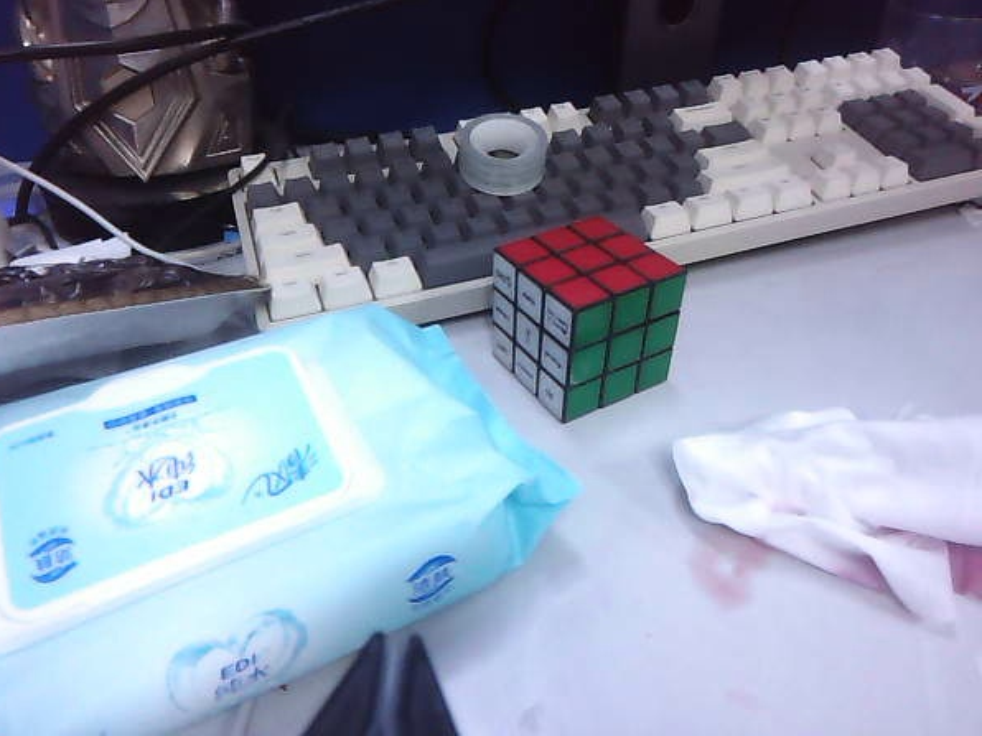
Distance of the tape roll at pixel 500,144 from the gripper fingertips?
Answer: About 0.349 m.
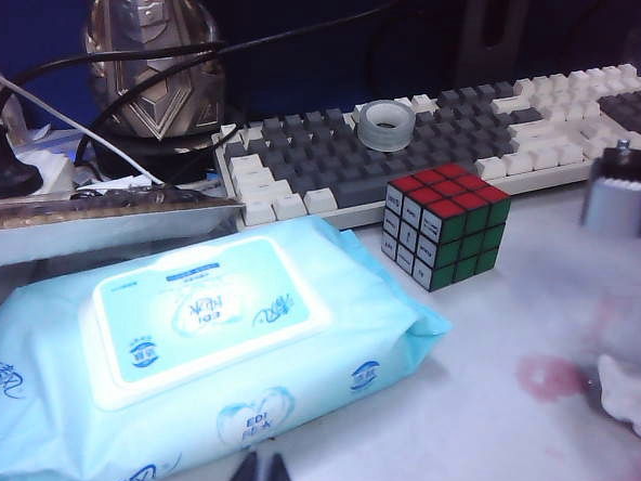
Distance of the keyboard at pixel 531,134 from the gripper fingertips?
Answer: About 0.386 m.
